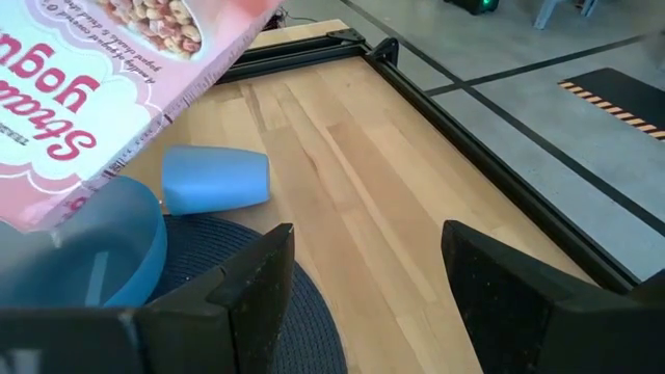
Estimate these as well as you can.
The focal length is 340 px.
(1) L/R offset to the cereal box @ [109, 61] from the tips?
Solution: Left: 6.6 inches.
(2) Moving forward 10 inches along where it's aimed, does the hand stay short of the cereal box? Yes or no?
Solution: No.
(3) vertical offset, wrist-cam image, gripper line to the cereal box
Solution: Up: 2.2 inches.
